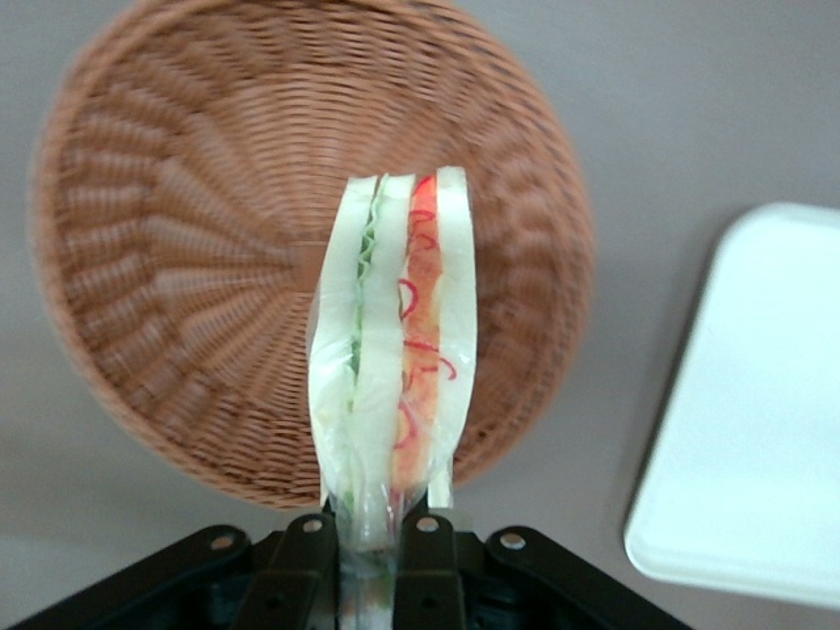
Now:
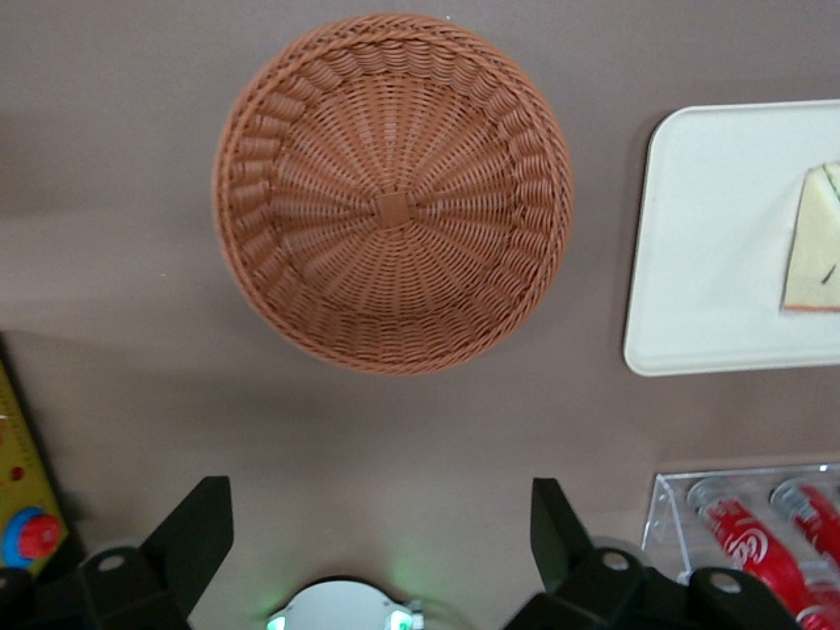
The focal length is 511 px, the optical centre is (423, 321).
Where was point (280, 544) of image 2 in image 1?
out of view
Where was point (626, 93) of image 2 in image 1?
[695, 169]
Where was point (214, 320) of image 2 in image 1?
[49, 366]
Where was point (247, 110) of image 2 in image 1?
[96, 70]
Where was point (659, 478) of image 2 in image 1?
out of view
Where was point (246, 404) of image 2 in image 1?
[77, 490]
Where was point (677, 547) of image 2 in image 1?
out of view
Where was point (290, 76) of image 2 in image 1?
[177, 31]
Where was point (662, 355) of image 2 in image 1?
[679, 548]
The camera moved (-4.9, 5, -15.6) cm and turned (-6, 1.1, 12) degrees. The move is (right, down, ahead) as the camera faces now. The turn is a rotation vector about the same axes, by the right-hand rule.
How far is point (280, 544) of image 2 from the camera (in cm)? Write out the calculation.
In image 1: out of view, so can't triangulate
Estimated depth ≈ 62.5 cm
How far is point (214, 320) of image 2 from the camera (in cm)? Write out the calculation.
In image 1: (49, 366)
Lens distortion: small
With the camera's turn undone = (49, 366) rotated by (6, -1.1, -12) degrees = (50, 391)
Shift in x = 50 − 214 = -164 px
Pixels from centre = 50 − 423 = -373 px
Depth = (focal length × move right − pixels from centre × move ahead) ÷ shift = (511 × (-4.9) − (-373) × (-15.6)) ÷ (-164) = (-2503.9 − 5818.8) ÷ (-164) = -8322.7 ÷ (-164) = 50.7 cm
